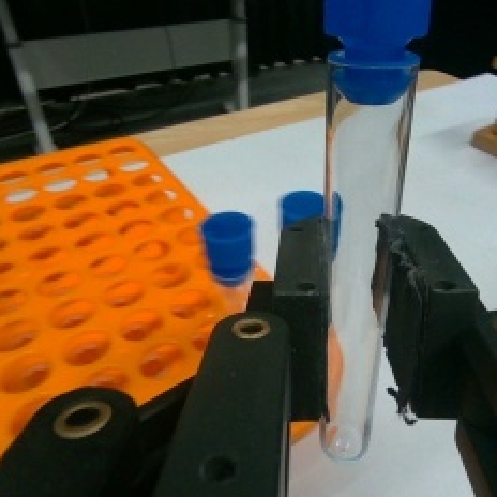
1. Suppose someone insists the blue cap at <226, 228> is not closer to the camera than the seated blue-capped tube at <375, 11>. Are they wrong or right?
Right
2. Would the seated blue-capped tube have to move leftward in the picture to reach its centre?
Yes
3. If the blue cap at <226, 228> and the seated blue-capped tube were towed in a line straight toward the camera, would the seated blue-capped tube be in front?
Yes
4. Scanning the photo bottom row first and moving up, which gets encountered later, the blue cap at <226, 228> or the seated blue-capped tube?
The seated blue-capped tube
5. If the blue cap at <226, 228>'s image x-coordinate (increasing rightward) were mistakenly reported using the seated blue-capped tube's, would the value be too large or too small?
Too large
